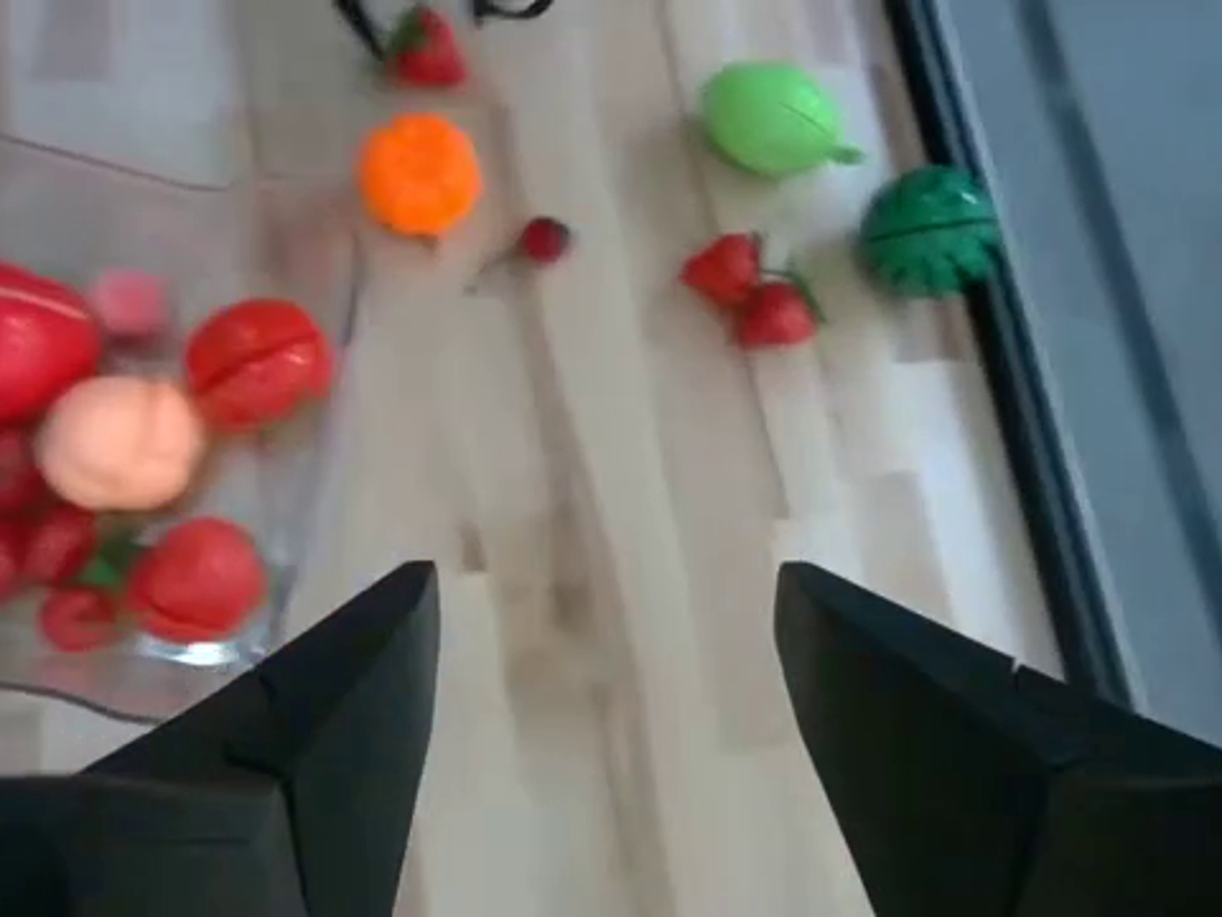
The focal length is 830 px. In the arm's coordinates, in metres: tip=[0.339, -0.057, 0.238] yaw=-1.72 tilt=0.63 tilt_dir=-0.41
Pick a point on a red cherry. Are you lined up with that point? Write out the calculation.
Red cherry: pixel (77, 610)
Where the gripper would land if lowered straight down: (465, 643)
Gap right in the picture ≈ -0.143 m
Gap up in the picture ≈ 0.009 m
Picture right, in the arm's axes = (cos(yaw), sin(yaw)) = (cos(-1.72), sin(-1.72)) = (-0.149, -0.989)
Picture up, in the arm's axes = (-sin(yaw), cos(yaw)) = (0.989, -0.149)
Move = gap right · picture right + gap up · picture up = -0.143 · (-0.149, -0.989) + 0.009 · (0.989, -0.149) = (0.030, 0.140) m
Target = tip + move = (0.339, -0.057) + (0.030, 0.140) = (0.369, 0.083) m
Length of the move = √(0.030² + 0.140²) = 0.143 m
Lined up (within 0.02 m)? 0.143 ≥ 0.02, so no
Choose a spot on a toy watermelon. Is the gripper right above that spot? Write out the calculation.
Toy watermelon: pixel (930, 233)
Where the gripper would land if lowered straight down: (465, 643)
Gap right in the picture ≈ 0.203 m
Gap up in the picture ≈ 0.185 m
Picture right, in the arm's axes = (cos(yaw), sin(yaw)) = (cos(-1.72), sin(-1.72)) = (-0.149, -0.989)
Picture up, in the arm's axes = (-sin(yaw), cos(yaw)) = (0.989, -0.149)
Move = gap right · picture right + gap up · picture up = 0.203 · (-0.149, -0.989) + 0.185 · (0.989, -0.149) = (0.153, -0.228) m
Target = tip + move = (0.339, -0.057) + (0.153, -0.228) = (0.492, -0.285) m
Length of the move = √(0.153² + (-0.228)²) = 0.275 m
Lined up (within 0.02 m)? 0.275 ≥ 0.02, so no
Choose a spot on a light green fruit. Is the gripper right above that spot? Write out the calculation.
Light green fruit: pixel (772, 126)
Where the gripper would land if lowered straight down: (465, 643)
Gap right in the picture ≈ 0.131 m
Gap up in the picture ≈ 0.236 m
Picture right, in the arm's axes = (cos(yaw), sin(yaw)) = (cos(-1.72), sin(-1.72)) = (-0.149, -0.989)
Picture up, in the arm's axes = (-sin(yaw), cos(yaw)) = (0.989, -0.149)
Move = gap right · picture right + gap up · picture up = 0.131 · (-0.149, -0.989) + 0.236 · (0.989, -0.149) = (0.214, -0.165) m
Target = tip + move = (0.339, -0.057) + (0.214, -0.165) = (0.553, -0.222) m
Length of the move = √(0.214² + (-0.165)²) = 0.270 m
Lined up (within 0.02 m)? 0.270 ≥ 0.02, so no
